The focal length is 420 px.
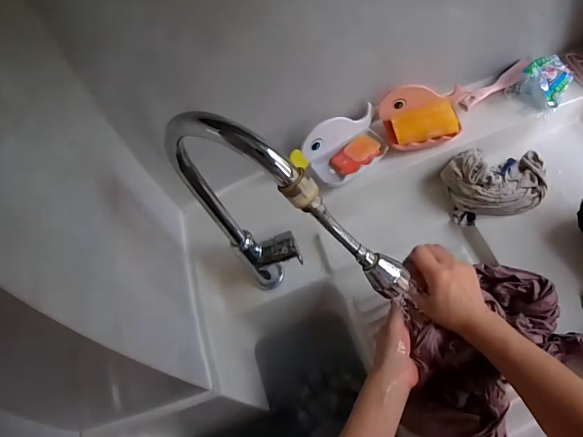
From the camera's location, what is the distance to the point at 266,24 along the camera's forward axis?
0.605 m

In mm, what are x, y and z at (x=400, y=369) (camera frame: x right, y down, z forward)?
(128, 189, 491)

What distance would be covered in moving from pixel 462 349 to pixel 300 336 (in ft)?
0.995

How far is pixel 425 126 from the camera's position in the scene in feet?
2.159

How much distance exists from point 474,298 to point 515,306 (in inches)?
5.03

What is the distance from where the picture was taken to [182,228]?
2.445 feet

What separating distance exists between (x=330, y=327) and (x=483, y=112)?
462mm

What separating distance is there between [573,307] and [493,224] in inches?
7.41

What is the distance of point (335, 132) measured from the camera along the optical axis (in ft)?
2.255

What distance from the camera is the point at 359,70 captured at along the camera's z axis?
0.674m

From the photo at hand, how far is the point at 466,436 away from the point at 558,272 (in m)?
0.282

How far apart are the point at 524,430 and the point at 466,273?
0.237 meters

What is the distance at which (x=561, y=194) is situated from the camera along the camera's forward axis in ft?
1.936

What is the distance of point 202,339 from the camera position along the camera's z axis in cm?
63.2

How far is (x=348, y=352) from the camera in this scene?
682 mm

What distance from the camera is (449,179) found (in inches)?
25.29

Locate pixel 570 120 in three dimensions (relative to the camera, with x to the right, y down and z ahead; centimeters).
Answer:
(53.0, -19.6, 67.2)

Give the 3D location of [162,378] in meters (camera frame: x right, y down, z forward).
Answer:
(-0.255, 0.288, 0.726)
